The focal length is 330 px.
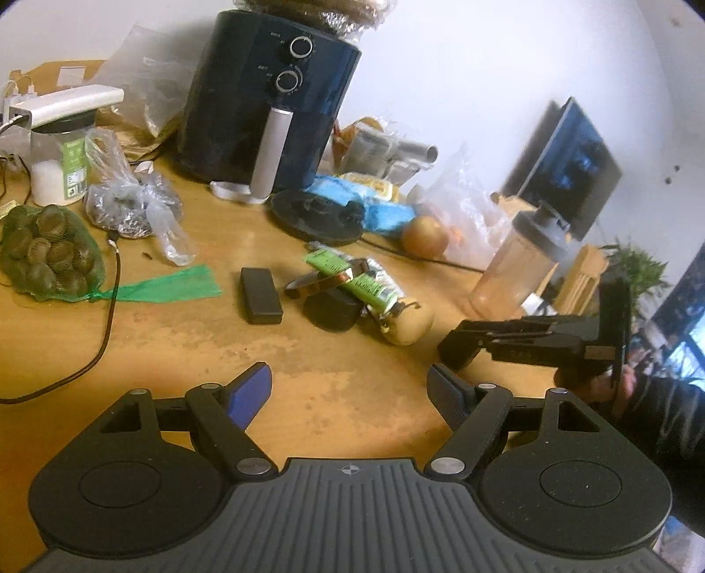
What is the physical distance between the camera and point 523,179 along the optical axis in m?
1.16

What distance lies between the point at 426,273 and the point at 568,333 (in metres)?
0.28

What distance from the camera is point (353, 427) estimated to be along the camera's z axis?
258 millimetres

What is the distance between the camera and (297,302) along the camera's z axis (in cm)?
34.8

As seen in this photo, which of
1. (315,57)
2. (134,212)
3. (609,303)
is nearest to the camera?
(609,303)

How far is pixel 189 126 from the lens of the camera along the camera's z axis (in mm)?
412

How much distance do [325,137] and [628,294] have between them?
0.49 metres

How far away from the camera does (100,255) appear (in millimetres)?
244

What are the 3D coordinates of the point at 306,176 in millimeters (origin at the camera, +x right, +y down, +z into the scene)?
(-74, -204, 538)

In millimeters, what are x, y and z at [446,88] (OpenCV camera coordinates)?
(307, -653, 857)

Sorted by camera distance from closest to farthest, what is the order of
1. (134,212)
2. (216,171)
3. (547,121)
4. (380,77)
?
(134,212) < (216,171) < (380,77) < (547,121)

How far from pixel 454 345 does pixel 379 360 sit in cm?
9.2

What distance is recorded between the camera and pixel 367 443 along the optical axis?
25.0 cm

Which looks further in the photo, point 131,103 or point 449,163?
point 449,163

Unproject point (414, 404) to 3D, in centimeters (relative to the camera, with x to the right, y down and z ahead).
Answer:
(6.3, 10.7, 30.3)

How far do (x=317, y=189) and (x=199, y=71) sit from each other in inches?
11.74

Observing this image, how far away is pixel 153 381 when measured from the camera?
21.2 cm

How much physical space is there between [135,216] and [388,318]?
11.99 inches

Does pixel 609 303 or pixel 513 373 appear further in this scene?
pixel 513 373

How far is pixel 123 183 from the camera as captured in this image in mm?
313

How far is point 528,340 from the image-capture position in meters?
0.27

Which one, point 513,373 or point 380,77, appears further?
point 380,77

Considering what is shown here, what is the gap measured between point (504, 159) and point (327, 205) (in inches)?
40.48
